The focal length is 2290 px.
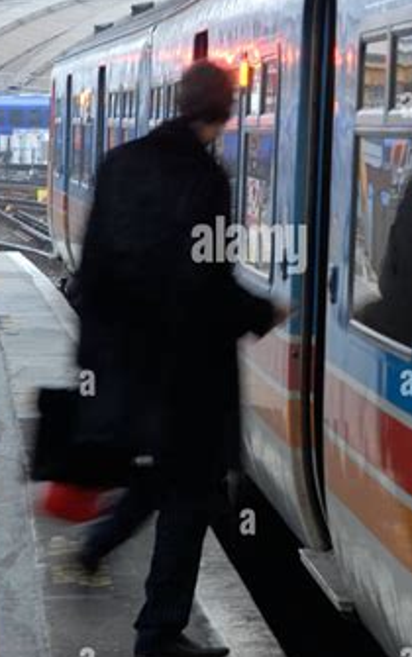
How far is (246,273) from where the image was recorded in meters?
10.9

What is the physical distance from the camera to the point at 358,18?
7688mm

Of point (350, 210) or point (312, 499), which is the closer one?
point (350, 210)

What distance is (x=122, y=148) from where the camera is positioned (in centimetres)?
703

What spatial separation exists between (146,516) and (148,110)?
11.4 metres

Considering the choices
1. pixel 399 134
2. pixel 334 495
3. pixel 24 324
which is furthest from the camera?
pixel 24 324

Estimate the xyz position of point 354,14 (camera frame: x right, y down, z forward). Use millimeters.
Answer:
(505, -1071, 7790)

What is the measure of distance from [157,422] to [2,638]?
4.97ft

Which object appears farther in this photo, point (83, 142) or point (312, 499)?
point (83, 142)

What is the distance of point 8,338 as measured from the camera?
18.8 meters

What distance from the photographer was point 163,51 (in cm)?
1698

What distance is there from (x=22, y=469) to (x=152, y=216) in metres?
4.74

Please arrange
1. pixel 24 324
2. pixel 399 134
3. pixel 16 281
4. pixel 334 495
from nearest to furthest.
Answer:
pixel 399 134 < pixel 334 495 < pixel 24 324 < pixel 16 281

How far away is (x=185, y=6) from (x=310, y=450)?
25.4ft

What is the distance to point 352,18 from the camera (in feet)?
25.7

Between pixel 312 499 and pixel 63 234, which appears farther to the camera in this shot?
pixel 63 234

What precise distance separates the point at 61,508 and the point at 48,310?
1432cm

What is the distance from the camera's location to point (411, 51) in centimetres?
655

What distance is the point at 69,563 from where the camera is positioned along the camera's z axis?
9.50 metres

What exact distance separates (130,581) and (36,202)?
45.9 metres

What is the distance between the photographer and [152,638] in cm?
776

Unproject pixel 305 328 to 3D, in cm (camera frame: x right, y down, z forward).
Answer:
(39, 0, 903)

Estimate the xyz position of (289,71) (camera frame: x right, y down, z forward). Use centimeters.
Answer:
(35, -109, 970)
